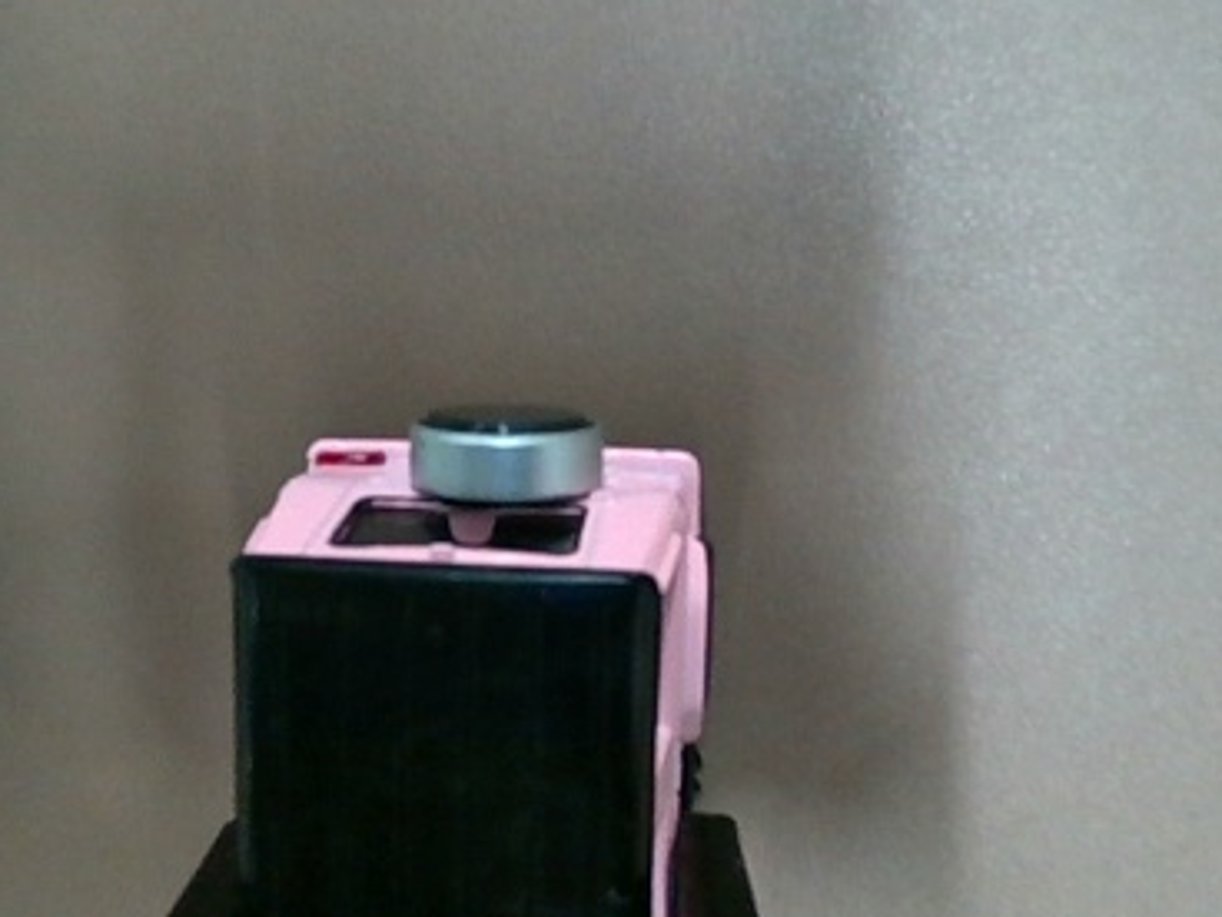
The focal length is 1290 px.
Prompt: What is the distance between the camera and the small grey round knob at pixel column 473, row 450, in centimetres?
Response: Around 12.9 centimetres.

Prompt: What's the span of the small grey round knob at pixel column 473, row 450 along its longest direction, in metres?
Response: close to 0.019 metres

